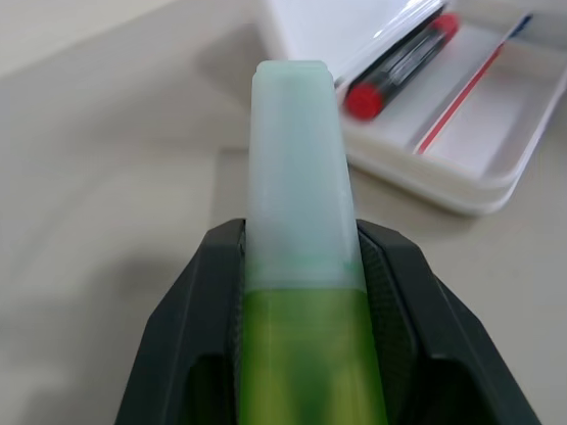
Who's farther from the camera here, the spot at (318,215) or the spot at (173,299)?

spot at (318,215)

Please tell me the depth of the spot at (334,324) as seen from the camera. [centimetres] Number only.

8

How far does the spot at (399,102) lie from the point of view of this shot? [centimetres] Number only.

19

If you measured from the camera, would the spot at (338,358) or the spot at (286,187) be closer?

spot at (338,358)

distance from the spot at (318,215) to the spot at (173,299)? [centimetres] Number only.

4

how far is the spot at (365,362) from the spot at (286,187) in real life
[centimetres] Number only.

5

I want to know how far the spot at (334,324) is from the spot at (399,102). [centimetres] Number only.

14

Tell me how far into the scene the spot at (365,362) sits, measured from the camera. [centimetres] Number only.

8

